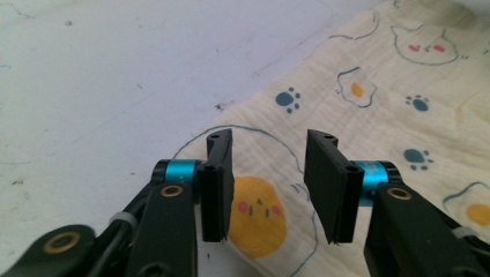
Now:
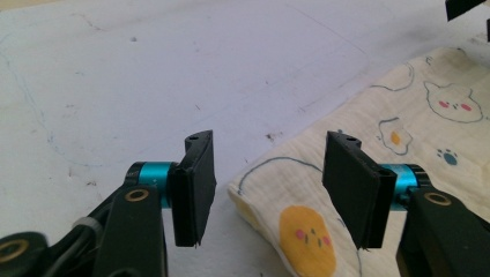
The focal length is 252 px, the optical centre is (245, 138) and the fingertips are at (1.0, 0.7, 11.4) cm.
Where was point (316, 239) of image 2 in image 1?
[263, 209]
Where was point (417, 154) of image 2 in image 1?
[383, 104]
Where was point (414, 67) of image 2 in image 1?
[379, 12]
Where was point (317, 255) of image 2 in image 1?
[263, 227]
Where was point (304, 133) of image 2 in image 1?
[253, 97]
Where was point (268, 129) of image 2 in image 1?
[218, 99]
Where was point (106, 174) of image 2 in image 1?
[35, 170]
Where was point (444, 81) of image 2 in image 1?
[415, 23]
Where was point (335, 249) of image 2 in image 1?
[288, 218]
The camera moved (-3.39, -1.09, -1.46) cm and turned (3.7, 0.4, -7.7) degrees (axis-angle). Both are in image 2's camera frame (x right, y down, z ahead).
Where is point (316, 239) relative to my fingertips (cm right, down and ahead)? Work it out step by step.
In image 1: (263, 209)
Lens distortion: small
Without the rotation = (263, 209) rotated by (-3.7, -0.4, 7.7) degrees = (251, 229)
Parallax in x = 251 - 316 = -65 px
Pixels from centre = 251 - 245 = 6 px
Depth = (focal length * move right - pixels from centre * move ahead) / parallax = (252 * (-3.39) - 6 * (-1.46)) / (-65) = (-854.28 - (-8.76)) / (-65) = -845.52 / (-65) = 13.0 cm
Right of the camera = (x - centre x) * depth / focal length = (316 - 245) * 13.0 / 252 = 3.7 cm
Down from the camera = (y - centre y) * depth / focal length = (239 - 138) * 13.0 / 252 = 5.2 cm
Offset = (right, down, depth) - fingertips = (3.7, 5.2, 13.0) - (1.0, 0.7, 11.4) = (2.7, 4.5, 1.6) cm
Is that point where the fingertips would close? no
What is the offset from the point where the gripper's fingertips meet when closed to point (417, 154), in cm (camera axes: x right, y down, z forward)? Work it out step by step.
In image 1: (383, 104)
Lens distortion: small
Without the rotation = (383, 104) rotated by (-3.7, -0.4, 7.7) degrees = (382, 139)
Parallax in x = 382 - 417 = -35 px
Pixels from centre = 382 - 245 = 137 px
Depth = (focal length * move right - pixels from centre * move ahead) / parallax = (252 * (-3.39) - 137 * (-1.46)) / (-35) = (-854.28 - (-200.02)) / (-35) = -654.26 / (-35) = 18.7 cm
Right of the camera: about 13.0 cm
Down from the camera: about 1.2 cm
Offset = (right, down, depth) - fingertips = (13.0, 1.2, 18.7) - (1.0, 0.7, 11.4) = (12.0, 0.5, 7.3) cm
Is that point where the fingertips would close? no
